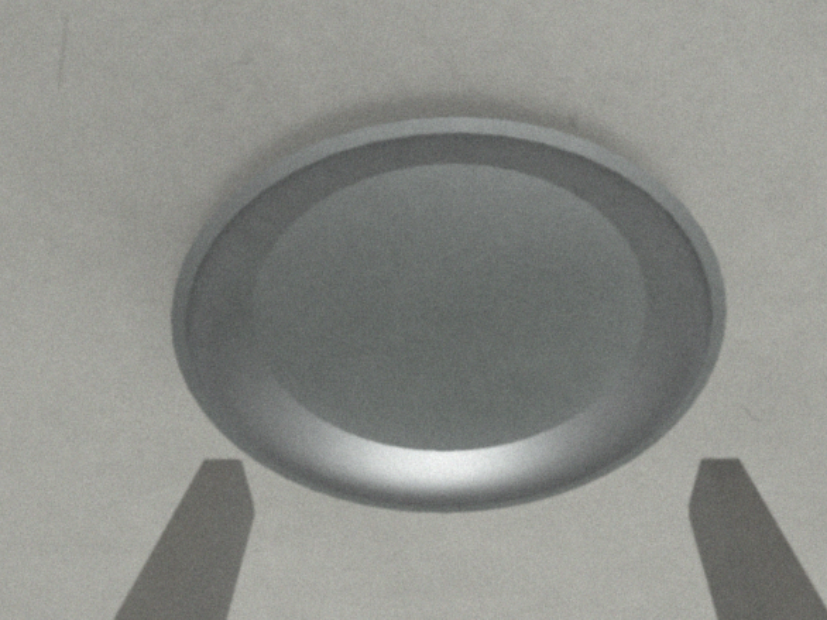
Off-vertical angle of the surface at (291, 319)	90°
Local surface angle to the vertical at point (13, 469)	90°
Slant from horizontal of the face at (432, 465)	31°
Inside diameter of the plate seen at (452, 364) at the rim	13.5 centimetres
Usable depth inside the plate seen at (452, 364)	1.2 centimetres
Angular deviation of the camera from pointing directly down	42°
